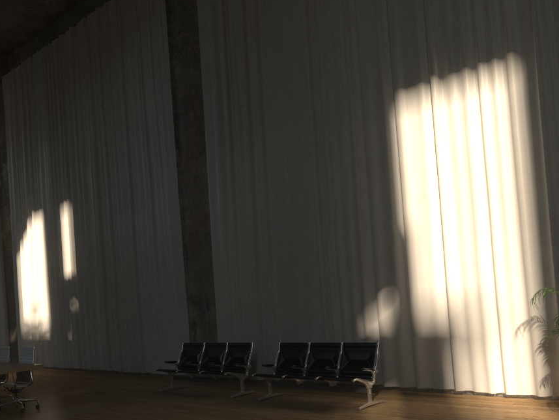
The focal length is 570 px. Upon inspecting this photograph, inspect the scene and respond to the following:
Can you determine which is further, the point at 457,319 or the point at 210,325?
the point at 210,325

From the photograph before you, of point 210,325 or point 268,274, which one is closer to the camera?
point 268,274

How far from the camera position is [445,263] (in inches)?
313

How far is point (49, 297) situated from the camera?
49.9ft

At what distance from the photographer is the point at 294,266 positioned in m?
9.75

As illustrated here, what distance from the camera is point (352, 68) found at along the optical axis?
30.6 feet

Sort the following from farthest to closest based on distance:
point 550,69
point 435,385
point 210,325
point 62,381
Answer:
point 62,381
point 210,325
point 435,385
point 550,69

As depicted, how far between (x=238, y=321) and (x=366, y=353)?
329cm

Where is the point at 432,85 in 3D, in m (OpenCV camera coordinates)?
(2.13, -1.70, 8.33)

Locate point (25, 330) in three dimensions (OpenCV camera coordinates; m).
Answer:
(-7.32, 3.45, 15.96)

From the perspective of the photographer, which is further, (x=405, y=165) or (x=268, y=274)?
(x=268, y=274)

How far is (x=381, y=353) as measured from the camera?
8515 mm

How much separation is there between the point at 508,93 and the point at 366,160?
222 centimetres

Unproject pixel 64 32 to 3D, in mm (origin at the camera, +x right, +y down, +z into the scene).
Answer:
(-5633, -4593, 15541)

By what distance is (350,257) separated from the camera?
903 cm

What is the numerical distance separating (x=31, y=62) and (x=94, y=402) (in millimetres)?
10817

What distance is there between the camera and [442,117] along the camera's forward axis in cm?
829

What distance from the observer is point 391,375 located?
8.41 m

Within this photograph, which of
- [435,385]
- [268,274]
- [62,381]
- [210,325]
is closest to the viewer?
[435,385]

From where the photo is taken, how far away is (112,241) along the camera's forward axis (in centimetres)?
1338

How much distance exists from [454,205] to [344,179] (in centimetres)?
183

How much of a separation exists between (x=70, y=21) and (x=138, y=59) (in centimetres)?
361

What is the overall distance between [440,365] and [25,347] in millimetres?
6715
